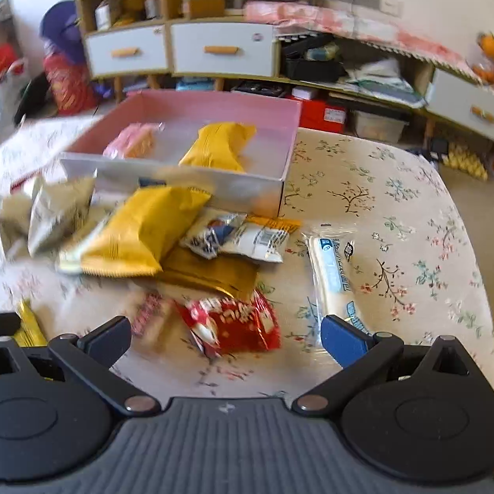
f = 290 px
Seen from the wrist camera, is moving the pink box at (255, 191) toward the yellow packet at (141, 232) a move to the right or to the left?
(A) right
(B) left
=> B
Would a 3.2 cm gap between the fingers be wide enough for the yellow packet?
(A) No
(B) Yes
=> A
In this photo, which way must the pink box at (255, 191) travel vertically to reach the floral cloth at (415, 276): up or down?
(A) up
(B) down
=> B
Imagine someone sliding the floral cloth at (415, 276) over to the yellow packet. Right or left, in the image?
(A) right
(B) left
=> B
